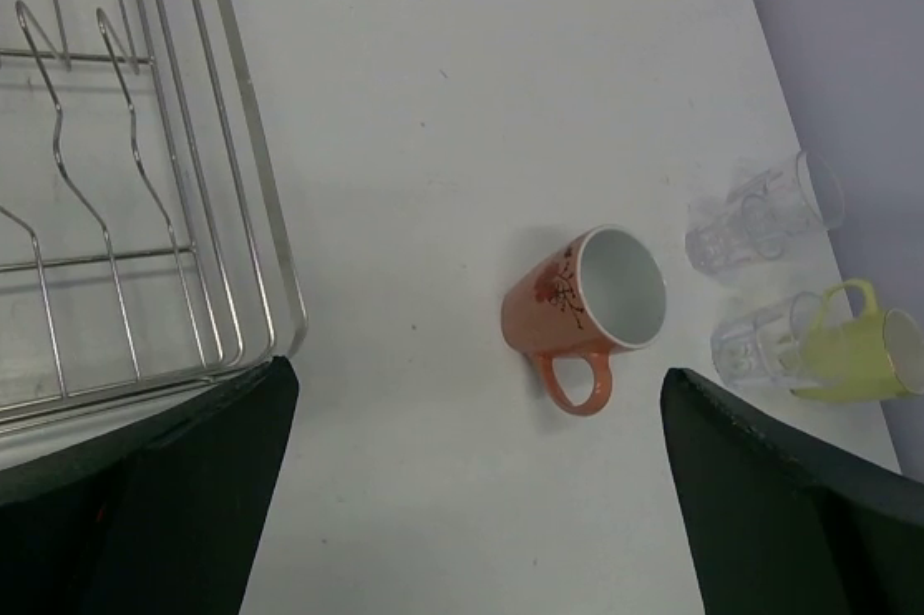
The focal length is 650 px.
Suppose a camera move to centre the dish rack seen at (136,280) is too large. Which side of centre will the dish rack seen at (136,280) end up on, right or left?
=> right
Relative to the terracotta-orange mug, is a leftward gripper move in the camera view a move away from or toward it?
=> away from
